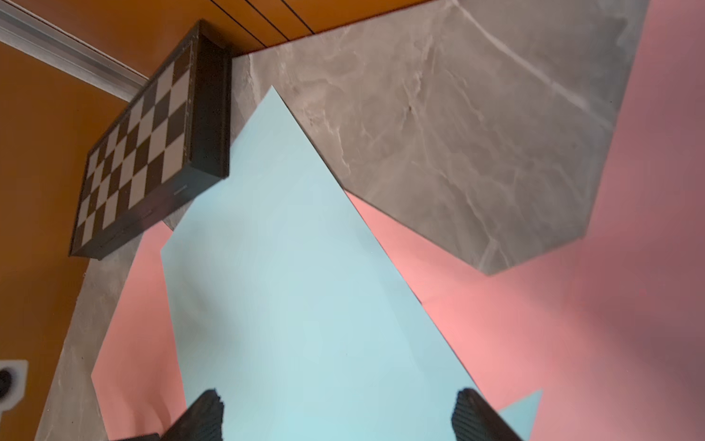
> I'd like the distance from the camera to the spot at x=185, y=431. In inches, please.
approximately 2.9 inches
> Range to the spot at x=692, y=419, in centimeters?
approximately 10.4 centimeters
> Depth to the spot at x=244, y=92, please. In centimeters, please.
approximately 31.4 centimeters
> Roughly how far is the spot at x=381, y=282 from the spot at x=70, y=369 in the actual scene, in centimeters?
approximately 52.4 centimeters
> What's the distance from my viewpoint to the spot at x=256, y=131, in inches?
approximately 11.2 inches
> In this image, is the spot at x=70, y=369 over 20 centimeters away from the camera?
yes
